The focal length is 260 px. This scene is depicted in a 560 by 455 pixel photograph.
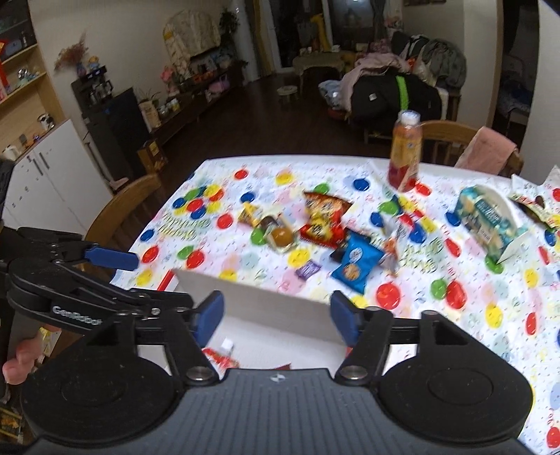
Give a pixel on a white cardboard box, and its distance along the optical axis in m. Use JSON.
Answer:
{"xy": [266, 297], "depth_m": 0.331}

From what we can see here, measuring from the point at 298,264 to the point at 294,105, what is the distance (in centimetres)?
296.0

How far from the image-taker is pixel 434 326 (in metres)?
0.074

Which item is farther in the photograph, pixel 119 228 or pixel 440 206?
pixel 119 228

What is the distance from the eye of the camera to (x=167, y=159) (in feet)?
7.958

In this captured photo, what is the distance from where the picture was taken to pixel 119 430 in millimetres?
32

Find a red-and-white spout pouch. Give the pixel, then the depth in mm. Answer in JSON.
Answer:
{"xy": [219, 355], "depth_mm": 356}

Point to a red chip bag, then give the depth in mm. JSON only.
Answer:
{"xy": [324, 216], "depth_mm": 474}

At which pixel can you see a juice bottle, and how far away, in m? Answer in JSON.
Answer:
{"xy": [406, 150], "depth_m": 0.484}

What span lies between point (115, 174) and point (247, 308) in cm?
254.5

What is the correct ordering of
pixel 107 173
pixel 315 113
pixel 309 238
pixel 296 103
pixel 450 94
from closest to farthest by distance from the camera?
1. pixel 309 238
2. pixel 450 94
3. pixel 107 173
4. pixel 315 113
5. pixel 296 103

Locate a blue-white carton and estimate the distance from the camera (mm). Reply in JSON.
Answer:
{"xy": [488, 219], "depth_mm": 377}

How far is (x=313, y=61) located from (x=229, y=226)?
133.45 inches

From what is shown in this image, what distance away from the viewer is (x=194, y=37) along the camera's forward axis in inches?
110.64

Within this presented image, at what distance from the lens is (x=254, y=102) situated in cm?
325.6

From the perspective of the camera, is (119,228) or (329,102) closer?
(119,228)

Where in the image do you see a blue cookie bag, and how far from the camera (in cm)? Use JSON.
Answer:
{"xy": [355, 262], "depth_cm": 40.2}

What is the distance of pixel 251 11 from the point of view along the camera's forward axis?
3.402 metres

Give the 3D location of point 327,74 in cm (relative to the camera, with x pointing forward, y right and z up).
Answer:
(300.7, 66.8, 212.3)

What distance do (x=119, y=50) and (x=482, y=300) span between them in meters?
3.285

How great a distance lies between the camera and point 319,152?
206.0cm

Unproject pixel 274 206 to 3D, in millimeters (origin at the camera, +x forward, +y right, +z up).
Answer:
(593, -6, 60)

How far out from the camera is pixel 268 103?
3140 mm
